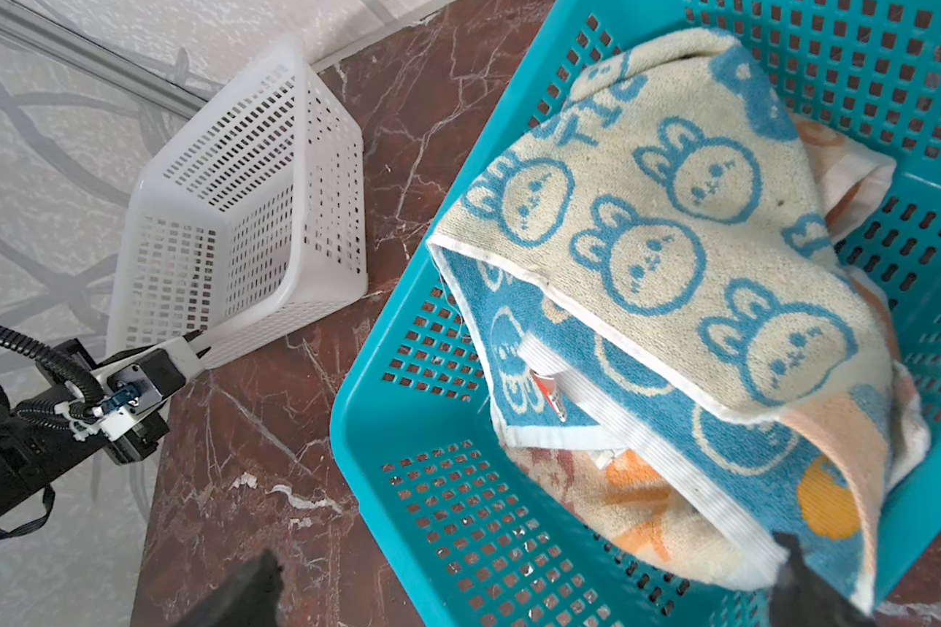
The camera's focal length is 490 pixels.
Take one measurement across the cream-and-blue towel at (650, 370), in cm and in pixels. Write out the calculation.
True size ≈ 22.8 cm
Edge pixels: (501, 438), (850, 281)
Apparent size = sqrt((850 - 501)^2 + (438 - 281)^2) = 383 px
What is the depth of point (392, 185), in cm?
50.5
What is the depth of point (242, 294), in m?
0.62
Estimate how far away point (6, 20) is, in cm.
59.8
